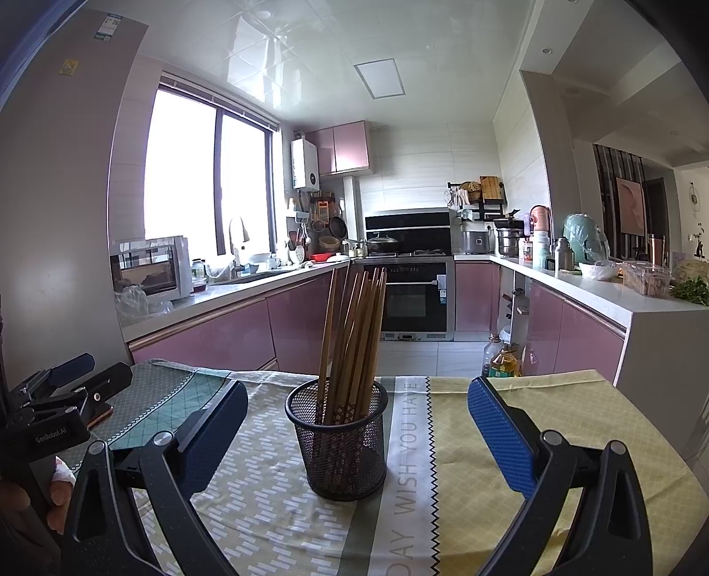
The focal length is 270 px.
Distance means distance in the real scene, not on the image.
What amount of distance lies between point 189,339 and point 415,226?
237.1 cm

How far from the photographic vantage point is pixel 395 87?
1.699 meters

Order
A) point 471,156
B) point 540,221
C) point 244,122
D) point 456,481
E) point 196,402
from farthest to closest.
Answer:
point 471,156
point 244,122
point 540,221
point 196,402
point 456,481

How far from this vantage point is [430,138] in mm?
2459

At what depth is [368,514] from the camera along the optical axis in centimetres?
19.0

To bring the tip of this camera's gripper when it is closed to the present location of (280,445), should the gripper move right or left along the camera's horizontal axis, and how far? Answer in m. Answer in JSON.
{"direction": "left", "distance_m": 0.093}

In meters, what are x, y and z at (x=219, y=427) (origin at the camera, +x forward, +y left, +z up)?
(0.079, 0.047, -0.042)

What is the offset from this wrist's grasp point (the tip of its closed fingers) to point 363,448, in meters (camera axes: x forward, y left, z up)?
(0.072, -0.005, -0.079)

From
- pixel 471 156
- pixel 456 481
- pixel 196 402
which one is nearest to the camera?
pixel 456 481

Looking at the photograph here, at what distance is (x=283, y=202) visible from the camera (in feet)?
7.672

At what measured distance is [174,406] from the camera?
356mm

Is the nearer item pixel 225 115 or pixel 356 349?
pixel 356 349

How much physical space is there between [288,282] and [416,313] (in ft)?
4.494

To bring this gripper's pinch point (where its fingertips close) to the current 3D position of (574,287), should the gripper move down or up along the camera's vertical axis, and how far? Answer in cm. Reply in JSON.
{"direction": "up", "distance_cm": 9.6}

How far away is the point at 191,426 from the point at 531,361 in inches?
55.52

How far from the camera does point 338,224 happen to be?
2909 mm

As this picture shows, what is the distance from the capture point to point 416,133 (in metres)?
2.480

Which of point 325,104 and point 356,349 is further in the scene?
point 325,104

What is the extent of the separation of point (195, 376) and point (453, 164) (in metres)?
2.921

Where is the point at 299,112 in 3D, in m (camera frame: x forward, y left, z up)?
(2.057, 0.534, 1.839)

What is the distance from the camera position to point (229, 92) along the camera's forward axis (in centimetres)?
143.3

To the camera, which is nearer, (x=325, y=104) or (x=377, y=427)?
(x=377, y=427)

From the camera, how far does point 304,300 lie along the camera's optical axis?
1625mm

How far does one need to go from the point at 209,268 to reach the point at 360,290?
5.018ft

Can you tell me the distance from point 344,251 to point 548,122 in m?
2.283

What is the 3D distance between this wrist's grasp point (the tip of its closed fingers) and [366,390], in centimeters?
12.1

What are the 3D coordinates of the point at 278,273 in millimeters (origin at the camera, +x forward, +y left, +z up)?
(1856, 547, 234)
